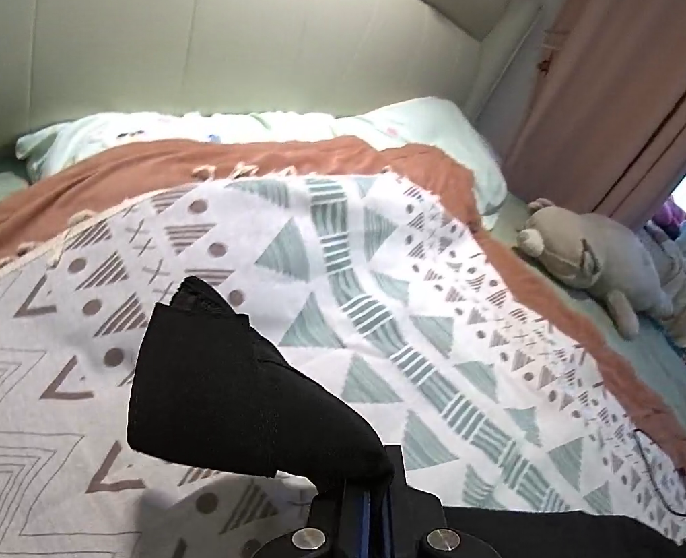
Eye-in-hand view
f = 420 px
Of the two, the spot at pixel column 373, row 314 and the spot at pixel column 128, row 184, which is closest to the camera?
spot at pixel column 128, row 184
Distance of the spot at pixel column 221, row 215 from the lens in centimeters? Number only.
37.3
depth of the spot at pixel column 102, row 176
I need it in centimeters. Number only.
35.1
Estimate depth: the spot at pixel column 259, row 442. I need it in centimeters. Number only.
9.9
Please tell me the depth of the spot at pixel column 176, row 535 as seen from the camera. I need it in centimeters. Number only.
21.3
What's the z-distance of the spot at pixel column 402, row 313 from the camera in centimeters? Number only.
50.7
